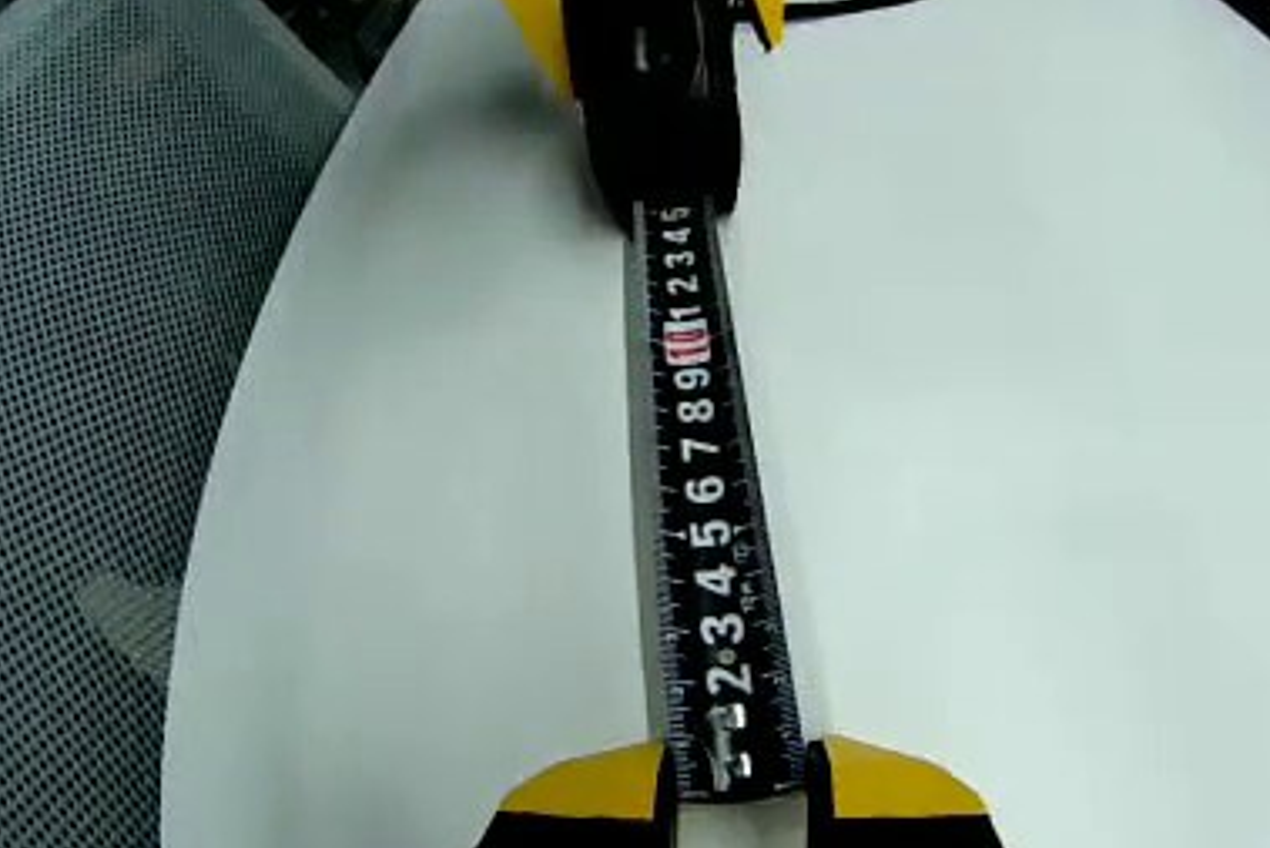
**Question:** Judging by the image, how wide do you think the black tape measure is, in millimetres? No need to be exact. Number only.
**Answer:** 22

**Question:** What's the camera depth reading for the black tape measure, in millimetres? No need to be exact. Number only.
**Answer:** 116

